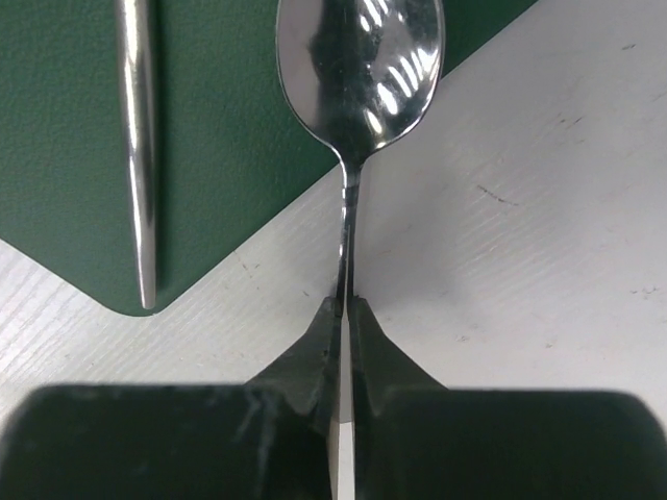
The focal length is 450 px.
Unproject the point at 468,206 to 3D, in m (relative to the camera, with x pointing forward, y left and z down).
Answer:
(0.129, -0.039, -0.013)

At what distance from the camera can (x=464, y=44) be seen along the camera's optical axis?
104mm

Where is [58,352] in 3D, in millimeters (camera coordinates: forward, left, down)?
(173, 104, 39)

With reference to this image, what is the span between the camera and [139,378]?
0.588ft

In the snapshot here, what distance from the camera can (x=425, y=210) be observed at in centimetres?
13.1

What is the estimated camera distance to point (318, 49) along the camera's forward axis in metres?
0.10

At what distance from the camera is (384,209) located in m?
0.13

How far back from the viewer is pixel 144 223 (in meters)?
0.13

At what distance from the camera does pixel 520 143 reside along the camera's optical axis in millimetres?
118

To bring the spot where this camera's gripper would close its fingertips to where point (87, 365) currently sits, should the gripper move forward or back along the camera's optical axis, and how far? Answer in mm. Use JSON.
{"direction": "forward", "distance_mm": 27}

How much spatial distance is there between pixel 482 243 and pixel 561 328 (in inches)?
1.94

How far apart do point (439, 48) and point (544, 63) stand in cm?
2.7

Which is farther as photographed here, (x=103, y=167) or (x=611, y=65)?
(x=103, y=167)

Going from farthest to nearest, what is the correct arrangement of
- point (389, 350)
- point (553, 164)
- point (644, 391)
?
point (644, 391), point (553, 164), point (389, 350)

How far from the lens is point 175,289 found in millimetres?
151

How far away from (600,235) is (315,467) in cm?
11.6

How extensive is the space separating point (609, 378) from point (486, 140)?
114 millimetres

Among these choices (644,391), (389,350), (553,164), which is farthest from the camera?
(644,391)

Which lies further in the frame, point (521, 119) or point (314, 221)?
point (314, 221)

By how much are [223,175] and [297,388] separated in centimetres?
7.1

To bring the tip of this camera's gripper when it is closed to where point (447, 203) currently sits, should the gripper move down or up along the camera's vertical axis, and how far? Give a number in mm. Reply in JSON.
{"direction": "up", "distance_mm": 32}

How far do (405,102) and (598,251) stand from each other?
0.260 feet

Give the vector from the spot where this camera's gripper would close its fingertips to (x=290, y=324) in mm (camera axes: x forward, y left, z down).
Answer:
(10, 19, 7)

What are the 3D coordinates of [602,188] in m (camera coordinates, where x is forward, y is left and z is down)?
(0.124, -0.076, -0.018)

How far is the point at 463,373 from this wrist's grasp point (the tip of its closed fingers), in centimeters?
5.7

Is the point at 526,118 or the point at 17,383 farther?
the point at 17,383

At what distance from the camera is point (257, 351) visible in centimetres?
16.8
